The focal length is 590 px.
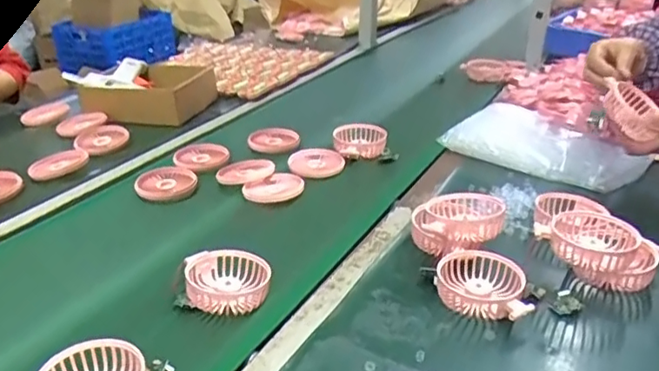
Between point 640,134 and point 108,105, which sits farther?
point 108,105

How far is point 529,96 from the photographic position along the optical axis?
111.6 centimetres

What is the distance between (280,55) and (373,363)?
0.989m

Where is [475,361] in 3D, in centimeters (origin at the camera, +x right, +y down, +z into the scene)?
(13.4, 16.2, 54.9)

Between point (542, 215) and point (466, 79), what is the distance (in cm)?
65.6

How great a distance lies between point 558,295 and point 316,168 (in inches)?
16.50

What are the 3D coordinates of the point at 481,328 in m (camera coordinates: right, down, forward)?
(0.150, 0.142, 0.588)

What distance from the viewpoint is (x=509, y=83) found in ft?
4.159

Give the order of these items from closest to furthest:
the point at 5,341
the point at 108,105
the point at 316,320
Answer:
1. the point at 316,320
2. the point at 5,341
3. the point at 108,105

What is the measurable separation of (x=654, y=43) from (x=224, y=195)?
2.472ft

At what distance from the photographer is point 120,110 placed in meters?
1.080

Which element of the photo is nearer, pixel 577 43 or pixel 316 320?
pixel 316 320

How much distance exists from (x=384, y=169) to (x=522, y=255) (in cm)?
30.0

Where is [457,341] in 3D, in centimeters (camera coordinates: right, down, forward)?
(12.4, 15.0, 57.3)

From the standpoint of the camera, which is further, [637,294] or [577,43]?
[577,43]

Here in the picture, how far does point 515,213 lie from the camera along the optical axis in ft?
2.605

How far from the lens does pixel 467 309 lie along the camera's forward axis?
1.973ft

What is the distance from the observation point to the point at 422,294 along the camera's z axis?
635mm

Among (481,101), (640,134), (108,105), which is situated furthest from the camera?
(481,101)

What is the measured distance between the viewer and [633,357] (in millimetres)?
551

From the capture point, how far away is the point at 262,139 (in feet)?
3.304

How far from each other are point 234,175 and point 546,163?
0.467m

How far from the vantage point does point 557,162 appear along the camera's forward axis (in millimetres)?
879
